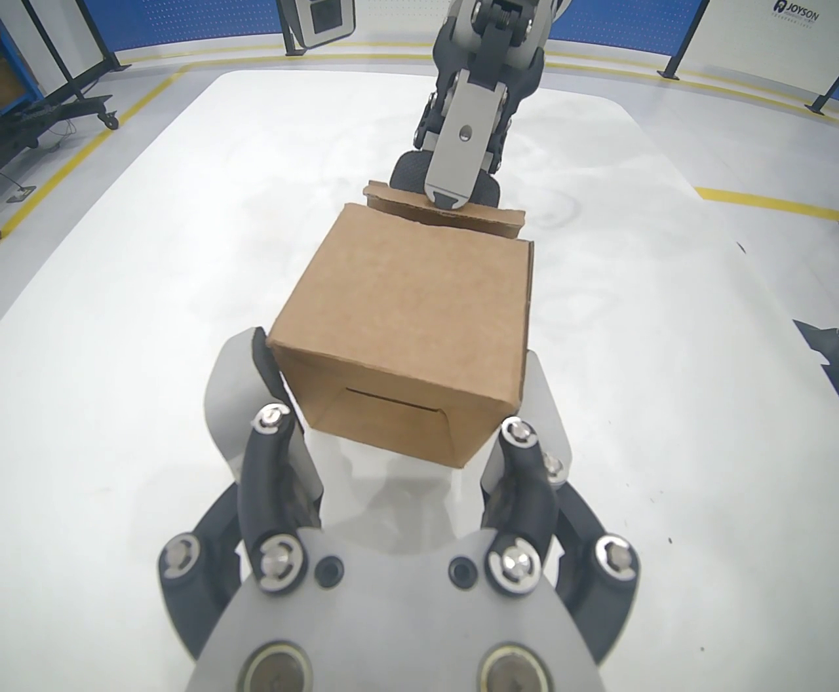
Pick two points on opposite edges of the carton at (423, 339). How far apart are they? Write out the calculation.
True size ≈ 7.8 cm
Opposite edges: (281, 308), (524, 362)
Apparent size = √((524 − 281)² + (362 − 308)²) = 249 px
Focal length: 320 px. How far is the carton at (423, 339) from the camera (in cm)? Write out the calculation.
Depth = focal length × true size / apparent size = 320 × 7.8 / 249 = 10.0 cm
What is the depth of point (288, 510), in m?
0.07
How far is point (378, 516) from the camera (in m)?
0.14
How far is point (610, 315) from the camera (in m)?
0.21
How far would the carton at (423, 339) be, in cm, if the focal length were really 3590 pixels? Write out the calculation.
Depth = focal length × true size / apparent size = 3590 × 7.8 / 249 = 112.5 cm
